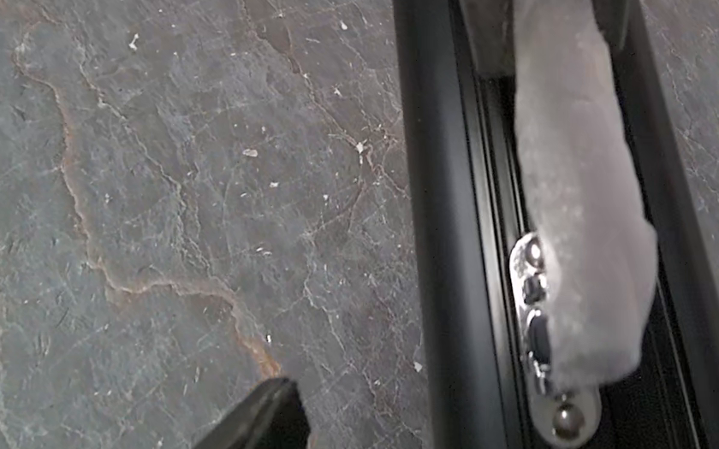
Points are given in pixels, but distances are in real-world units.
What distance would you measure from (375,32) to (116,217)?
15.7 cm

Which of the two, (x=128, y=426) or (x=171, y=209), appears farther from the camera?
(x=171, y=209)

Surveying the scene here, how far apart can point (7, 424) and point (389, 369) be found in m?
0.143

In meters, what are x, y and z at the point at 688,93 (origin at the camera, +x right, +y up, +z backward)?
(0.259, 0.092, -0.402)

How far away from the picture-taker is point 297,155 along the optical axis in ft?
1.058

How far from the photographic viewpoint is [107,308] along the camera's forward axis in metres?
0.291

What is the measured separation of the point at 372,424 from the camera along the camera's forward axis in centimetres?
30.2

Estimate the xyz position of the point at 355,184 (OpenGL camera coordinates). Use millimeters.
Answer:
(0, 22, -326)

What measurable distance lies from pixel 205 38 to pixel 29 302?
0.131 m

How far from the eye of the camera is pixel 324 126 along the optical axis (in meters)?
0.330

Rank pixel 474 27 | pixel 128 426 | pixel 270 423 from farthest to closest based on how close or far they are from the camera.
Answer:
pixel 128 426
pixel 270 423
pixel 474 27

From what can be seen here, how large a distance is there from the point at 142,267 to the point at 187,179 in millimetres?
40

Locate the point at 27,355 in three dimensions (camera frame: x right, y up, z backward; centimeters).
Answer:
(-11.9, -4.2, -28.3)

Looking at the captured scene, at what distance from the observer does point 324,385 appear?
302 millimetres

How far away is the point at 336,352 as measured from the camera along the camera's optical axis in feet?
1.004

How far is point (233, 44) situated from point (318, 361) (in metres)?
0.158

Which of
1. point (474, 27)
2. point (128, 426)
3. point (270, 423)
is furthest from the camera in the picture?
point (128, 426)

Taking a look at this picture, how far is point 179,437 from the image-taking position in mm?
287

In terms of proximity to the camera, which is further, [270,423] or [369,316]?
[369,316]

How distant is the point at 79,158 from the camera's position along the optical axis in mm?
302

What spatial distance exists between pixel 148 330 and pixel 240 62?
12.6 centimetres

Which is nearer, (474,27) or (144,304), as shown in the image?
(474,27)

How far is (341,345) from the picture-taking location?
0.307 m
